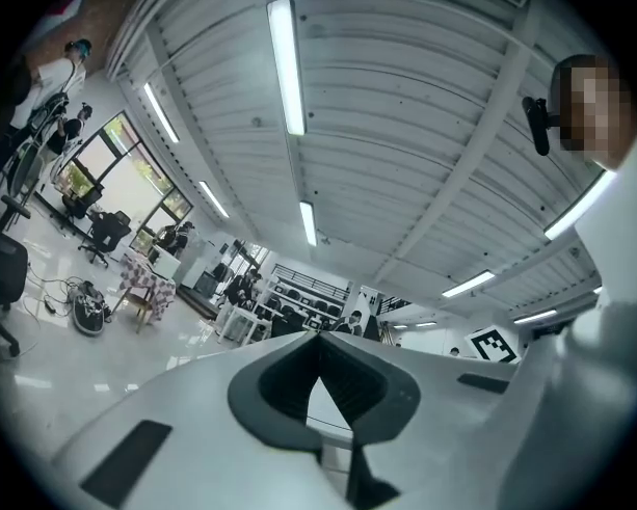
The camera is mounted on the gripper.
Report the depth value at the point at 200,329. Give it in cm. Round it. 247 centimeters
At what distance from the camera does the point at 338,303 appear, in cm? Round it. 375 centimeters
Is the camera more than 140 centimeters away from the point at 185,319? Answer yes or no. yes
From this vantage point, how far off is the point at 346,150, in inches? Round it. 66 inches
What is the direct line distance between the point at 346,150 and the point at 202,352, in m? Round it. 3.34 meters
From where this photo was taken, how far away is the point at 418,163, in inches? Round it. 57 inches
